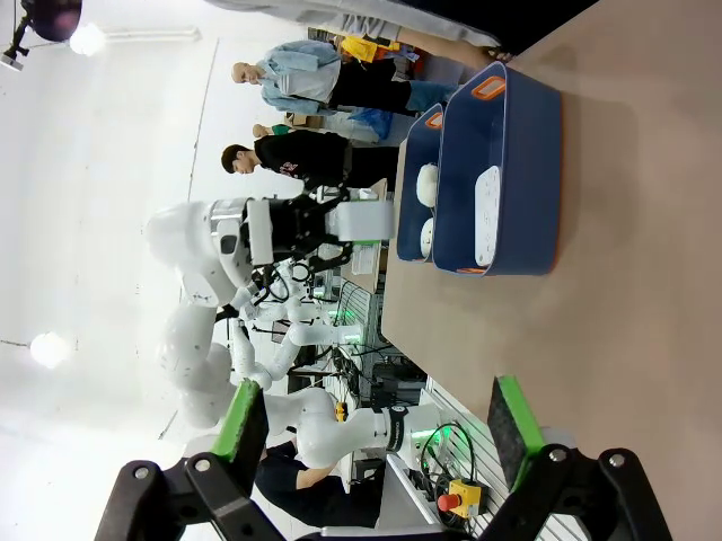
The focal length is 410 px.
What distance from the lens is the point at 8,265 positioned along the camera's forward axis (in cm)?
400.0

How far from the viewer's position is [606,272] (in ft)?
1.243

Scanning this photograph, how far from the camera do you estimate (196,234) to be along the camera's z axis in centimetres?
54.0

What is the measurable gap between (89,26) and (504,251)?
6254 mm

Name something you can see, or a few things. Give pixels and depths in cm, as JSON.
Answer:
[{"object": "basket", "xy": [531, 135], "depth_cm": 43.5}]

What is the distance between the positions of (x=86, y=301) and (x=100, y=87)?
2.887m

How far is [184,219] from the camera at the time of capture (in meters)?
0.533

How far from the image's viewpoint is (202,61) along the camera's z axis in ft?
15.360

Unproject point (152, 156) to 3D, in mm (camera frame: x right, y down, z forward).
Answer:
(-2688, -1573, 4630)

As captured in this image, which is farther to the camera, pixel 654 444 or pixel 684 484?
pixel 654 444

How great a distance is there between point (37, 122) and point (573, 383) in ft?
20.586

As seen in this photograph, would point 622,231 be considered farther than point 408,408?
No

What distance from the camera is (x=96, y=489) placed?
2.956 meters

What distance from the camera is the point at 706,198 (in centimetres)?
25.1

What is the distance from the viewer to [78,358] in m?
4.460

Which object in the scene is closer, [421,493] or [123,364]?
[421,493]

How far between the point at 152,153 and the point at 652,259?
5.467 metres

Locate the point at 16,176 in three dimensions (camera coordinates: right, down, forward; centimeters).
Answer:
(-464.6, -137.1, 394.6)
